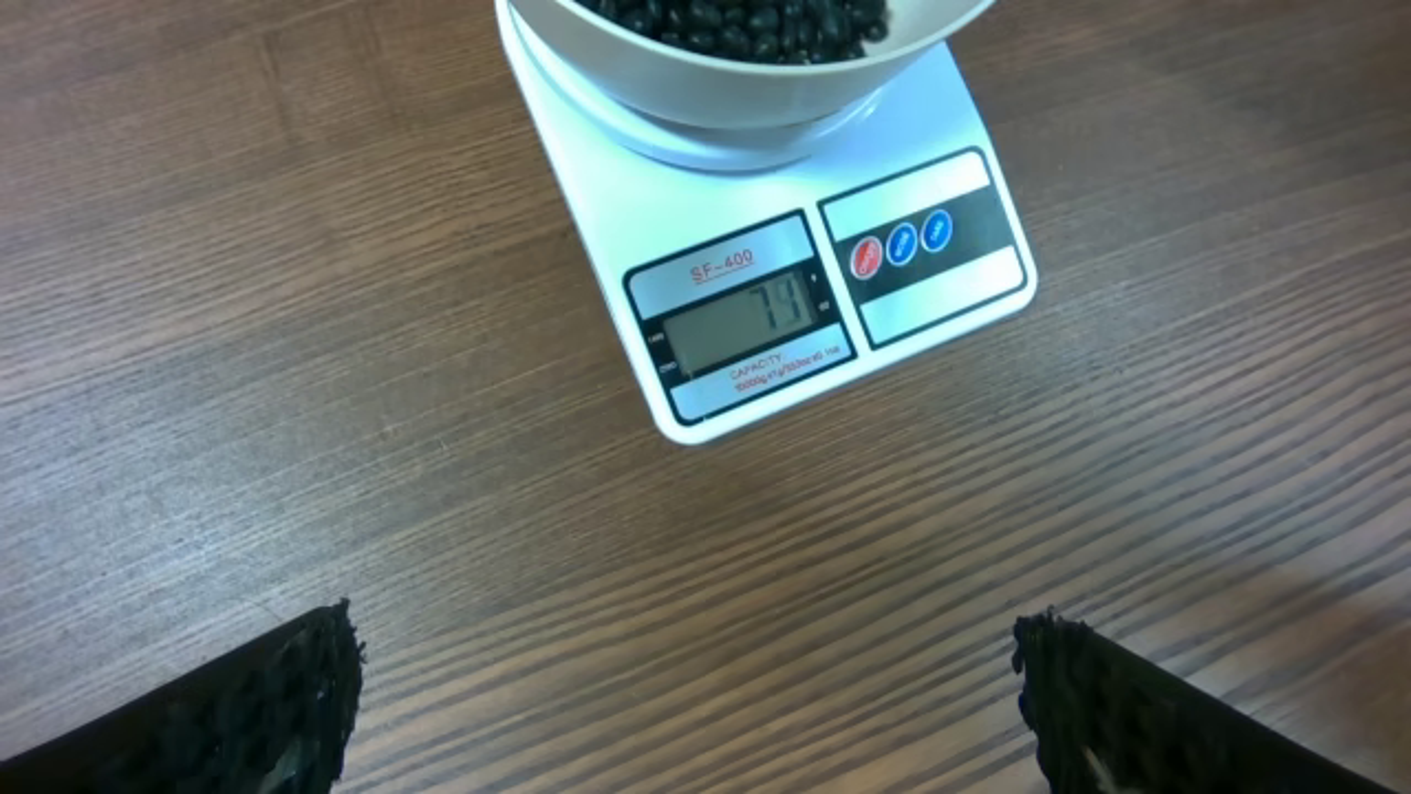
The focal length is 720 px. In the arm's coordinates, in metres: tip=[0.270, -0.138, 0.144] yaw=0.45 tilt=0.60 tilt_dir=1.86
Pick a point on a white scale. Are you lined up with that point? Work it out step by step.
White scale: pixel (805, 252)
Where the gripper would land, going straight down: (653, 556)
Gap right in the picture ≈ 0.050 m
Gap up in the picture ≈ 0.105 m
Picture right, in the arm's axes = (cos(yaw), sin(yaw)) = (cos(0.45), sin(0.45)) = (0.900, 0.435)
Picture up, in the arm's axes = (-sin(yaw), cos(yaw)) = (-0.435, 0.900)
Move = gap right × picture right + gap up × picture up = 0.050 × (0.900, 0.435) + 0.105 × (-0.435, 0.900) = (-0.001, 0.116) m
Goal = tip + move = (0.270, -0.138) + (-0.001, 0.116) = (0.269, -0.022) m
Length of the move = √((-0.001)² + 0.116²) = 0.116 m
Lined up (within 0.02 m)? 0.116 ≥ 0.02, so no
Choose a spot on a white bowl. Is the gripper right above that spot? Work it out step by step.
White bowl: pixel (708, 91)
Where the gripper would land, going straight down: (653, 556)
Gap right in the picture ≈ 0.007 m
Gap up in the picture ≈ 0.120 m
Picture right, in the arm's axes = (cos(yaw), sin(yaw)) = (cos(0.45), sin(0.45)) = (0.900, 0.435)
Picture up, in the arm's axes = (-sin(yaw), cos(yaw)) = (-0.435, 0.900)
Move = gap right × picture right + gap up × picture up = 0.007 × (0.900, 0.435) + 0.120 × (-0.435, 0.900) = (-0.046, 0.111) m
Goal = tip + move = (0.270, -0.138) + (-0.046, 0.111) = (0.224, -0.027) m
Length of the move = √((-0.046)² + 0.111²) = 0.120 m
Lined up (within 0.02 m)? 0.120 ≥ 0.02, so no
